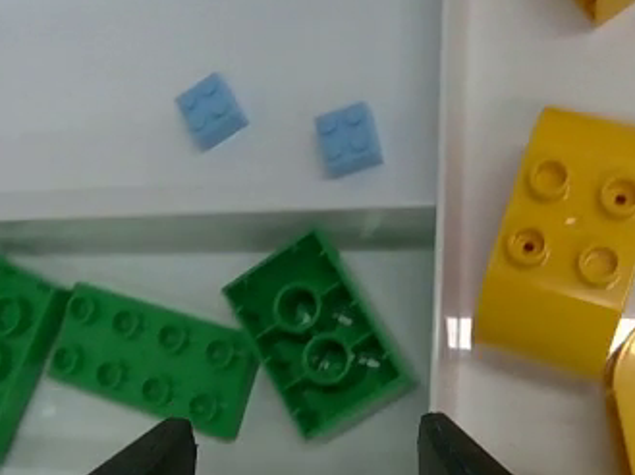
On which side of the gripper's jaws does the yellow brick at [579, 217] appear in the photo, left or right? right
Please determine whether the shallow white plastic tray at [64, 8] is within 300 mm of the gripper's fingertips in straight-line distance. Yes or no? yes
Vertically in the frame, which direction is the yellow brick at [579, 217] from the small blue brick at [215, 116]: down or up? down
